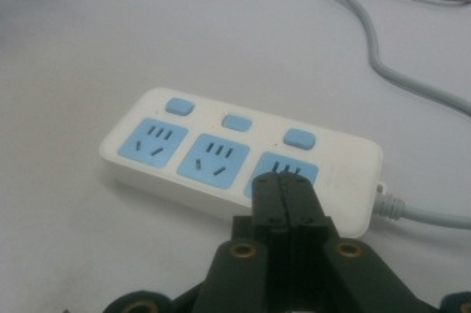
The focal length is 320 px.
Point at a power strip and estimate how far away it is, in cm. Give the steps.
Pixel: (189, 149)
Edges: (110, 132), (374, 198)
Apparent size = √((374 − 110)² + (198 − 132)²) = 272 px
Actual size ≈ 16.5 cm
Depth = focal length × actual size ÷ apparent size = 320 × 16.5 ÷ 272 = 19.4 cm
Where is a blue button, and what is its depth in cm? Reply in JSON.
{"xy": [299, 138], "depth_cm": 19.5}
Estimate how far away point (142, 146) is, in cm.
19.7
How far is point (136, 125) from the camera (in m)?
0.208
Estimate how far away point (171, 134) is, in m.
0.203
